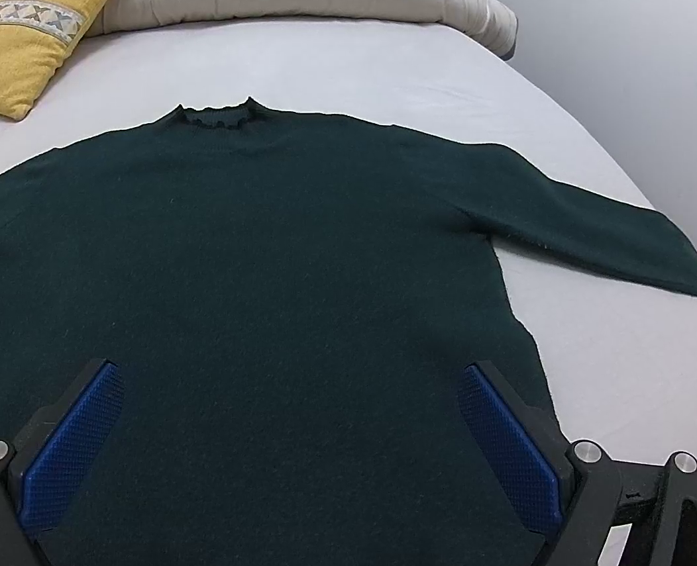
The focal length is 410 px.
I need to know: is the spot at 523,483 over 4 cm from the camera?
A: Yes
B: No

A

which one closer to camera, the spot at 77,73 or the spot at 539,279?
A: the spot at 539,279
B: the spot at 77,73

A

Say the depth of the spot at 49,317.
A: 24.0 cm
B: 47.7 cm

A

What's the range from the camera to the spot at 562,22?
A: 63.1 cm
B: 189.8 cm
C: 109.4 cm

C

